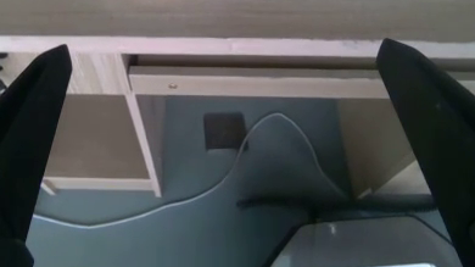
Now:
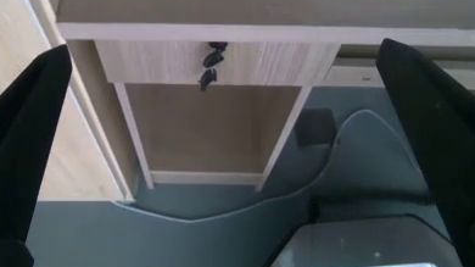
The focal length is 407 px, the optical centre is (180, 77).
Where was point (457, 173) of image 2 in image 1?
on the gripper
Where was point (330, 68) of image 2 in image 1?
[129, 77]
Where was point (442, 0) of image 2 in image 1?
[209, 7]
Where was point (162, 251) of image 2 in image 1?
[56, 256]
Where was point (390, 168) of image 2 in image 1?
[295, 173]
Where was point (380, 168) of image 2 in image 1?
[285, 173]
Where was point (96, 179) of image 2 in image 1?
out of view
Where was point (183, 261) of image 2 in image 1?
[76, 266]
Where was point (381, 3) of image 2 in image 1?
[145, 10]
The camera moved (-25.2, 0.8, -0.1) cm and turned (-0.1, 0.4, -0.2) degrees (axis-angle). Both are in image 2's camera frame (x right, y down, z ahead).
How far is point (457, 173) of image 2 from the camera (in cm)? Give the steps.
Same point in image 1: it moves with the camera, so can't triangulate
Depth ≈ 9.0 cm
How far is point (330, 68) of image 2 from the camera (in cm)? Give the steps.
Same point in image 1: (129, 77)
Lens distortion: small
With the camera's turn undone = (129, 77) rotated by (0.1, -0.4, 0.2) degrees = (126, 76)
Parallax in x = 126 − 330 = -204 px
Pixels from centre = 126 − 180 = -54 px
Depth = (focal length × move right − pixels from centre × move ahead) / parallax = (407 × (-25.2) − (-54) × (-0.1)) / (-204) = (-10256.4 − 5.4) / (-204) = -10261.8 / (-204) = 50.3 cm
